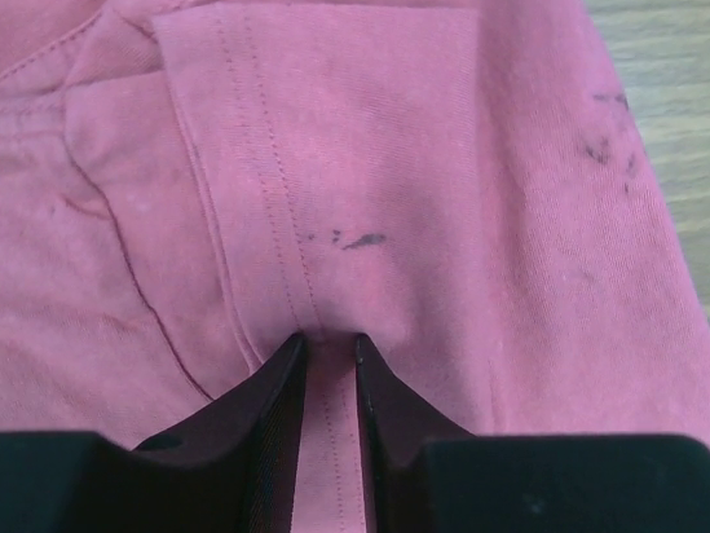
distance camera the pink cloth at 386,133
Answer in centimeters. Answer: ~13.7cm
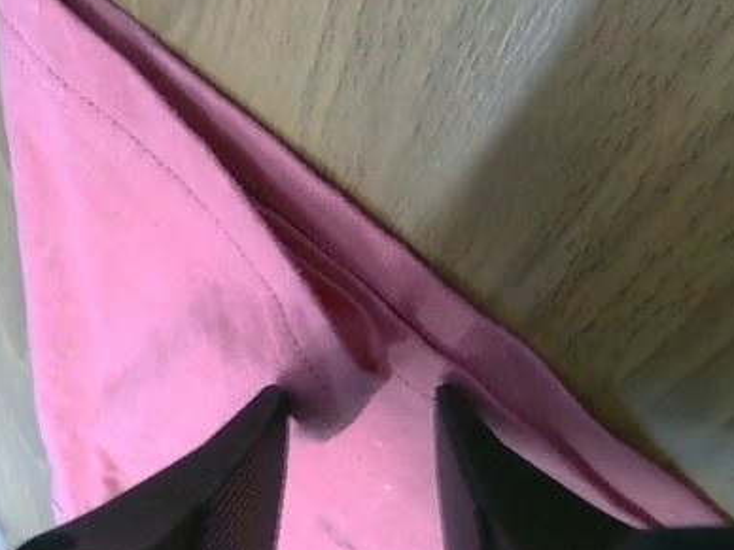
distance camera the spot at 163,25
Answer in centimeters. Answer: ~14.8cm
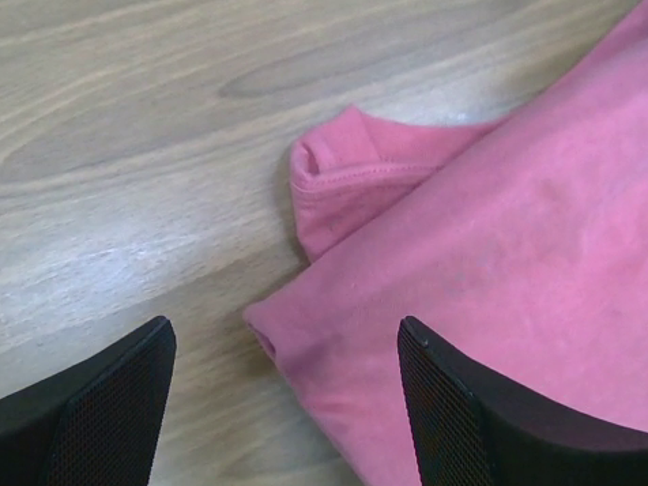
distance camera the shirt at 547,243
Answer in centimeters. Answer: ~21.6cm
